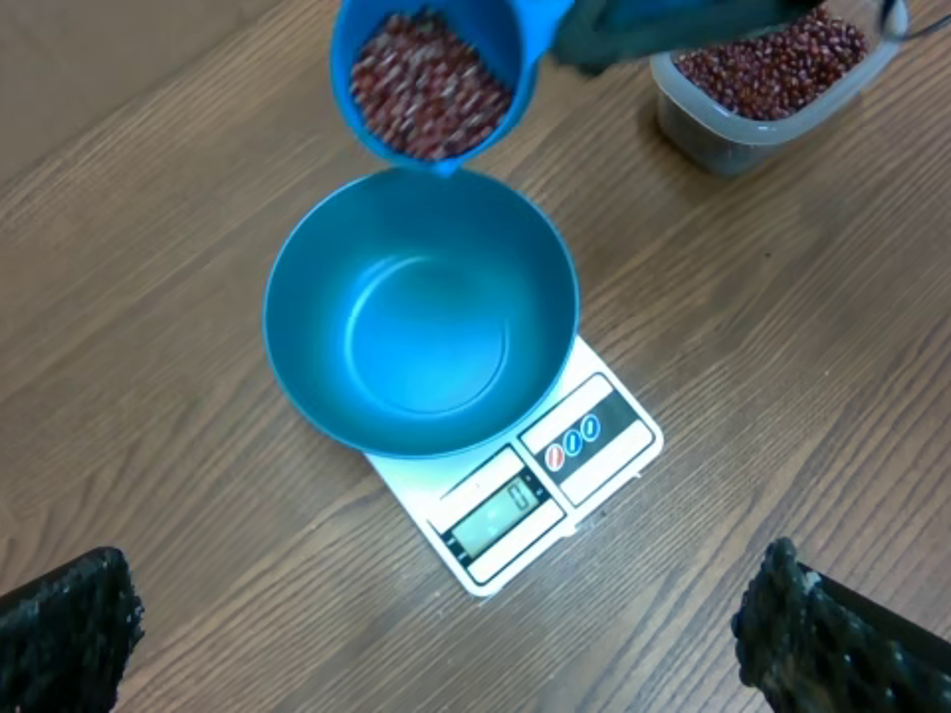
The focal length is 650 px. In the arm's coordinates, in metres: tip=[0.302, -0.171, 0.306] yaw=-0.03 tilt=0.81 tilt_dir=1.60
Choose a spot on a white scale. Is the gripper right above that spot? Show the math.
White scale: at (498, 498)
Where the gripper would land: (477, 593)
Offset right in the picture: about 0.012 m
Offset up in the picture: about 0.053 m
Picture right, in the arm's axes = (cos(yaw), sin(yaw)) = (cos(-0.03), sin(-0.03)) = (1.000, -0.030)
Picture up, in the arm's axes = (-sin(yaw), cos(yaw)) = (0.030, 1.000)
Move = offset right * picture right + offset up * picture up = 0.012 * (1.000, -0.030) + 0.053 * (0.030, 1.000) = (0.014, 0.053) m
Target = tip + move = (0.302, -0.171) + (0.014, 0.053) = (0.316, -0.118) m
Length of the move = sqrt(0.014^2 + 0.053^2) = 0.055 m
Lined up (within 0.02 m)? 0.055 >= 0.02, so no
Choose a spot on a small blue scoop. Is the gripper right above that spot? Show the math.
Small blue scoop: at (508, 28)
Where the gripper would land: (477, 593)
Offset right in the picture: about 0.016 m
Offset up in the picture: about 0.212 m
Picture right, in the arm's axes = (cos(yaw), sin(yaw)) = (cos(-0.03), sin(-0.03)) = (1.000, -0.030)
Picture up, in the arm's axes = (-sin(yaw), cos(yaw)) = (0.030, 1.000)
Move = offset right * picture right + offset up * picture up = 0.016 * (1.000, -0.030) + 0.212 * (0.030, 1.000) = (0.022, 0.212) m
Target = tip + move = (0.302, -0.171) + (0.022, 0.212) = (0.324, 0.041) m
Length of the move = sqrt(0.022^2 + 0.212^2) = 0.213 m
Lined up (within 0.02 m)? 0.213 >= 0.02, so no
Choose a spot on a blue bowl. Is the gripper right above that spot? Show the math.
Blue bowl: at (422, 304)
Where the gripper would land: (477, 593)
Offset right in the picture: about -0.034 m
Offset up in the picture: about 0.173 m
Picture right, in the arm's axes = (cos(yaw), sin(yaw)) = (cos(-0.03), sin(-0.03)) = (1.000, -0.030)
Picture up, in the arm's axes = (-sin(yaw), cos(yaw)) = (0.030, 1.000)
Move = offset right * picture right + offset up * picture up = -0.034 * (1.000, -0.030) + 0.173 * (0.030, 1.000) = (-0.029, 0.174) m
Target = tip + move = (0.302, -0.171) + (-0.029, 0.174) = (0.273, 0.003) m
Length of the move = sqrt((-0.029)^2 + 0.174^2) = 0.176 m
Lined up (within 0.02 m)? 0.176 >= 0.02, so no
